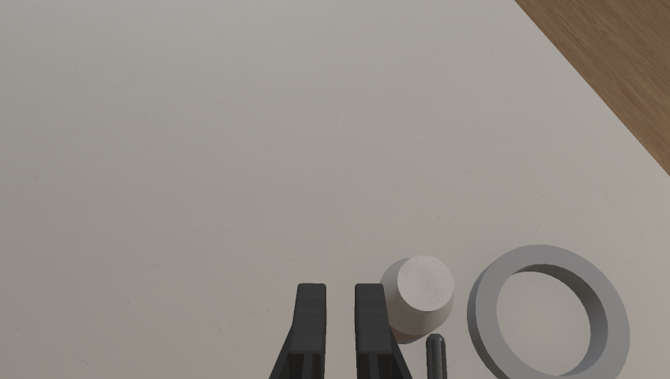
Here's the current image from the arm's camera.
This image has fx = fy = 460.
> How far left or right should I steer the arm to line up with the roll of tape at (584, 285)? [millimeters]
177 millimeters to the right
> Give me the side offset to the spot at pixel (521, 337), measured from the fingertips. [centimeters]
13.3 centimeters to the right
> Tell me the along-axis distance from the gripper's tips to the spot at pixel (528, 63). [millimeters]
333 millimeters
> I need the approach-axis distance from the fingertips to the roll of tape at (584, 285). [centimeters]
16.6 centimeters
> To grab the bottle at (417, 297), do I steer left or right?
right
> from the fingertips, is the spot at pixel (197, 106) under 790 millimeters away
yes
